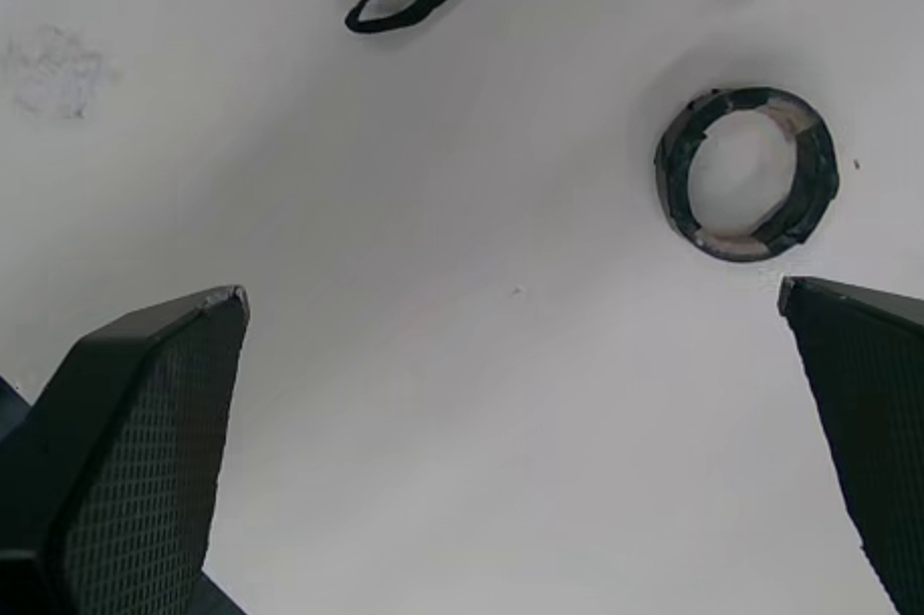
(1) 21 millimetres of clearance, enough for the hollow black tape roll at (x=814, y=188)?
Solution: No.
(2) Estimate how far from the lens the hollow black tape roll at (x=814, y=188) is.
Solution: It's about 7.6 inches away.
